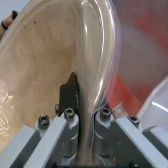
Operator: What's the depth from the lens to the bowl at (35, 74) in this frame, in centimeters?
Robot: The depth is 20.2 cm.
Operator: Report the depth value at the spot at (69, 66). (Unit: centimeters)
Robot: The camera is 18.9 cm from the spot at (69, 66).
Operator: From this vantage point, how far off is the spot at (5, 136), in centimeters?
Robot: It's 17.2 cm away.
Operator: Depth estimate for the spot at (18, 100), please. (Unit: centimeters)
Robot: Around 19.8 cm.
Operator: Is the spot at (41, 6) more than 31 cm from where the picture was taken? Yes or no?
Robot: no
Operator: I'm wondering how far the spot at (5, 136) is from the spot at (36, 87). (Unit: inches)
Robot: Around 2.7 in, point to point.
